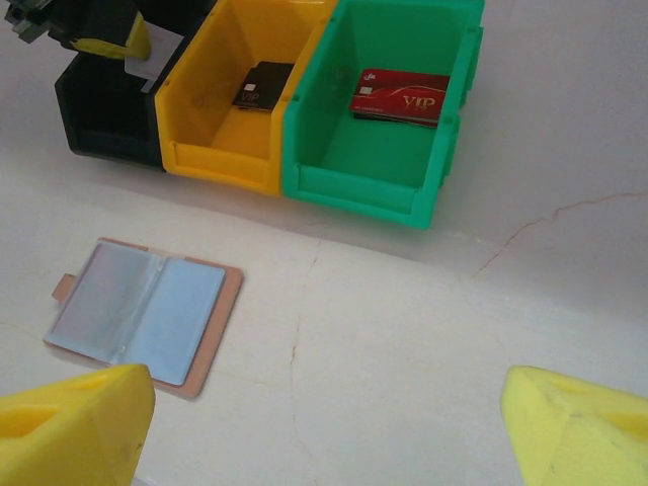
Going by the picture, should the yellow bin at 218,153 be shifted left or right to make it more off-centre?
left

Which way should a wrist camera swing, right or left, to re-center its view from the red card at 401,96 to the dark card at 263,86?
left

Would a block dropped immediately to the image-right of the red card at 401,96 crowd the space between the red card at 401,96 and the dark card at 263,86?
no

Would the yellow bin at 218,153 have to move rightward in the picture to reach its centre?
yes

